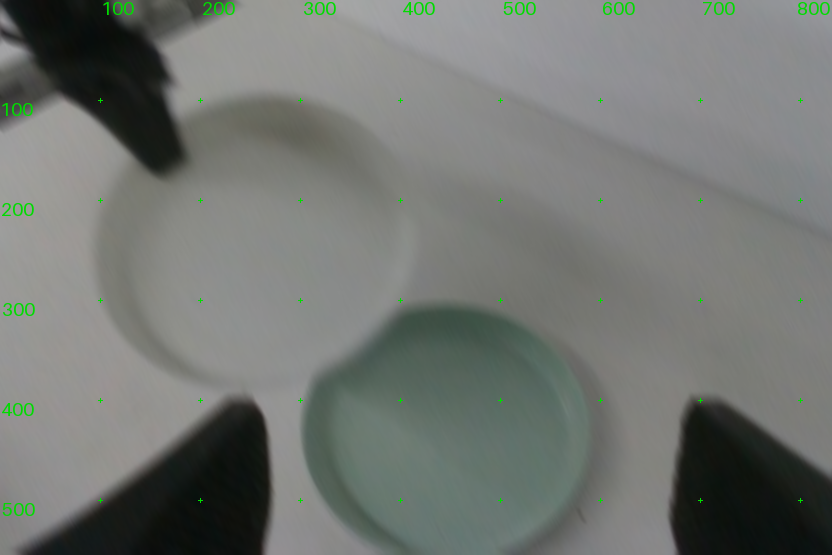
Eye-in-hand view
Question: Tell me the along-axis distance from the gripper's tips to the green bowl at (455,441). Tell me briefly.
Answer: That'd be 329 millimetres.

